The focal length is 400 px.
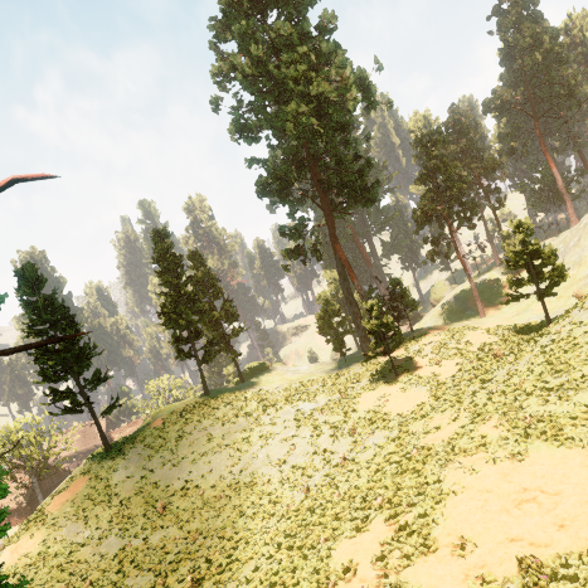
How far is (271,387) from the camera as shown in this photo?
39460 mm

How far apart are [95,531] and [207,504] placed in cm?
794

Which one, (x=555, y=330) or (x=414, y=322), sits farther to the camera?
(x=414, y=322)

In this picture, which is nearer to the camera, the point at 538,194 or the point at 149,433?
the point at 149,433

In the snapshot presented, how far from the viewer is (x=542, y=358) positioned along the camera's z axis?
18895 millimetres

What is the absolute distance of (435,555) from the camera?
1181cm

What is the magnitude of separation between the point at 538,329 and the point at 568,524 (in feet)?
78.2

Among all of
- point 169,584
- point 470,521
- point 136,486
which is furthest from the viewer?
point 136,486

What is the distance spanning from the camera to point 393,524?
46.4 ft

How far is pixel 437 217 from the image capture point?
162ft

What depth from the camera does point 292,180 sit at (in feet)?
114

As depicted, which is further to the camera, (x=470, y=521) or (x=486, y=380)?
(x=486, y=380)

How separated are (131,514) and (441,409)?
21.7 m

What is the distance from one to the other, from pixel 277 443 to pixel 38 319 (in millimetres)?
20975

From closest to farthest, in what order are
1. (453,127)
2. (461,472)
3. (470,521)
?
(470,521)
(461,472)
(453,127)

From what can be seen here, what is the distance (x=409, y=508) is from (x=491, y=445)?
4.14 m

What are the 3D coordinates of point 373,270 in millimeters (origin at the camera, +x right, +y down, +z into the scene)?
(14901, -4418, 73125)

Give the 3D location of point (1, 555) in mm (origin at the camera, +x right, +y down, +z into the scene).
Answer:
(-19298, 17487, 28396)

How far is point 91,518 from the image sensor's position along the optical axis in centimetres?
2832

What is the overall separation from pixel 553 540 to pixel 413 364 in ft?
68.4

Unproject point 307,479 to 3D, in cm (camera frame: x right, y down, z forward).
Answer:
(89, 1052, 2276)

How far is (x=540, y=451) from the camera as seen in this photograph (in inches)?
536

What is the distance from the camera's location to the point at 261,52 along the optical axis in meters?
34.0
